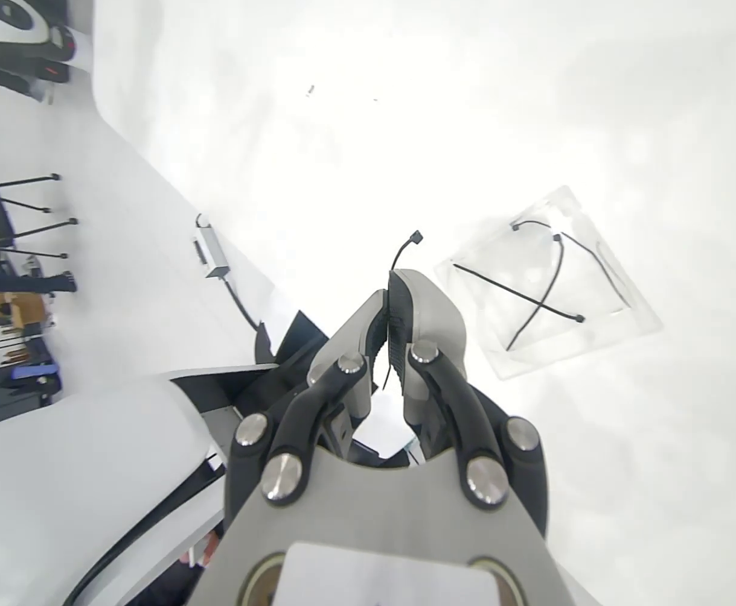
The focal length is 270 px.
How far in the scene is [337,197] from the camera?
27.0 cm

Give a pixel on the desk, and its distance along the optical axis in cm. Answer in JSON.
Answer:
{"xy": [460, 110], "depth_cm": 19.1}

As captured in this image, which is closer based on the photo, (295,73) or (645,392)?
(645,392)

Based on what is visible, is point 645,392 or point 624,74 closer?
point 624,74

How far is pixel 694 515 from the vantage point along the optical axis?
173 millimetres

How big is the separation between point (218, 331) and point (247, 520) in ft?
6.18

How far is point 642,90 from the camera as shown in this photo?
0.453 ft

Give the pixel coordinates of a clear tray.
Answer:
(635, 323)

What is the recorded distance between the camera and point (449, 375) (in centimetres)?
8.0

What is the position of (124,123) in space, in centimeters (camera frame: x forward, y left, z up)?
(44.9, 39.3, 29.3)

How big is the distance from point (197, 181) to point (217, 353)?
5.316 ft

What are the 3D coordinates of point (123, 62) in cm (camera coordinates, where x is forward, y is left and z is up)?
(41.2, 36.8, 36.6)

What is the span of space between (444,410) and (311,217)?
264 millimetres

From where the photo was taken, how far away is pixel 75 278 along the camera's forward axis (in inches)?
111.54

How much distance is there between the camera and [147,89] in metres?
0.40

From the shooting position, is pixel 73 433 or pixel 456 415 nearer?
pixel 456 415

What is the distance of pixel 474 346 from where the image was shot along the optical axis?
227mm

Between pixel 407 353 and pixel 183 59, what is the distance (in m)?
0.48

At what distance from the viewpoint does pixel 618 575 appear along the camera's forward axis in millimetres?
206
